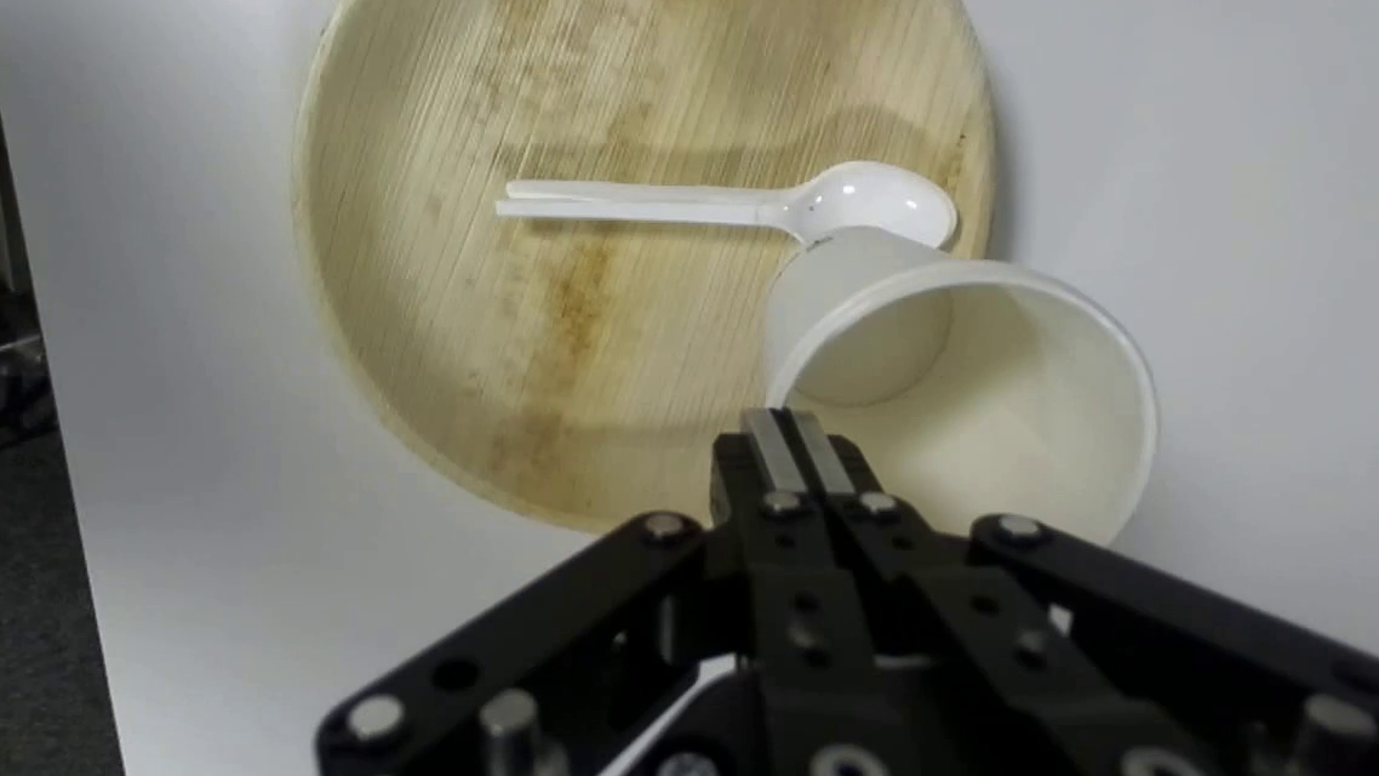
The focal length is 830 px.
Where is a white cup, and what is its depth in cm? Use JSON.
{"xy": [950, 358], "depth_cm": 25.4}
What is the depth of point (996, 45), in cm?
32.4
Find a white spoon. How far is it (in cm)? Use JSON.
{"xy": [858, 194], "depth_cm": 30.1}
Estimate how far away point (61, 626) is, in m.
1.305
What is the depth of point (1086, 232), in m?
0.343
